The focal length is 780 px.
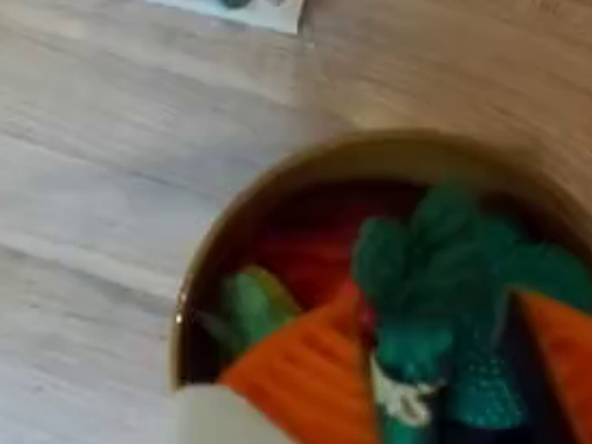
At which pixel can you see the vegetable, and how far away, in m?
(442,337), 0.226 m

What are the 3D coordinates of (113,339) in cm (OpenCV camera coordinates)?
(-7.7, 4.9, 32.3)

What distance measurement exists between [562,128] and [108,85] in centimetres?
19.0

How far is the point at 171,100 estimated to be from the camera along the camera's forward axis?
33.4 centimetres

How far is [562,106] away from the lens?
33.6 cm

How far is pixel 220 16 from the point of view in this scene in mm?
335

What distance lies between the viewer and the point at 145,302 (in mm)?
325

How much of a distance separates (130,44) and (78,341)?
128mm

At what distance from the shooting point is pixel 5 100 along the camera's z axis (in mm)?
333

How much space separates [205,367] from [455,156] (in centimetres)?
10.2

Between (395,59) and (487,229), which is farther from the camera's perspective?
(395,59)

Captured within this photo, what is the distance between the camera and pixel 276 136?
1.092 feet

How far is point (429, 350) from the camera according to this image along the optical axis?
225 millimetres

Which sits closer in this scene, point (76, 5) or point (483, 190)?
point (483, 190)

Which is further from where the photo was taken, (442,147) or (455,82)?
(455,82)

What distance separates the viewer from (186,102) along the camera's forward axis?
0.33 metres

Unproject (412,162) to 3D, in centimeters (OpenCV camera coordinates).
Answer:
(3.6, -1.8, 25.4)

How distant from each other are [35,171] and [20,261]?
0.128 ft
